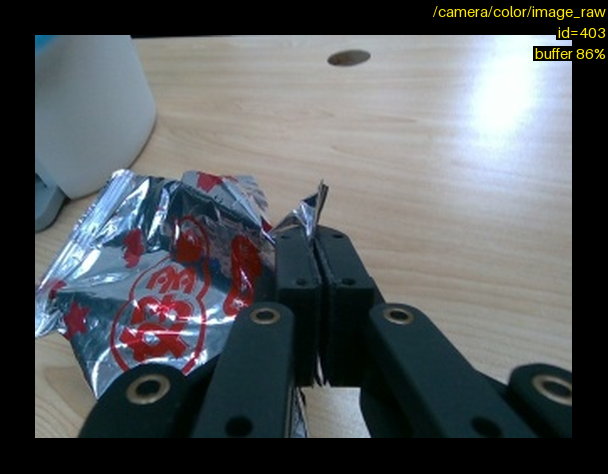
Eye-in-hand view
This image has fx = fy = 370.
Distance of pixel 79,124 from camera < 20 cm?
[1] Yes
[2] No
2
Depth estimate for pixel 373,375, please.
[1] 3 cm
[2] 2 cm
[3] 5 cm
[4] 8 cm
4
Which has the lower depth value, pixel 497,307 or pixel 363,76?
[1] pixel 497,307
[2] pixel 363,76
1
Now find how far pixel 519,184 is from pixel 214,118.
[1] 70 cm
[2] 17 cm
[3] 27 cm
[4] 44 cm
3
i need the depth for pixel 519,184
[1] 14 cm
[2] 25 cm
2
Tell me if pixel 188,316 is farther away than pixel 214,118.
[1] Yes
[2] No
2
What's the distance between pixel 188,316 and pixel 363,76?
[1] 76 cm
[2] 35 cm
2
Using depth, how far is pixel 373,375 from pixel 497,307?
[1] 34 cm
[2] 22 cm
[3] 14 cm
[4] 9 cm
3
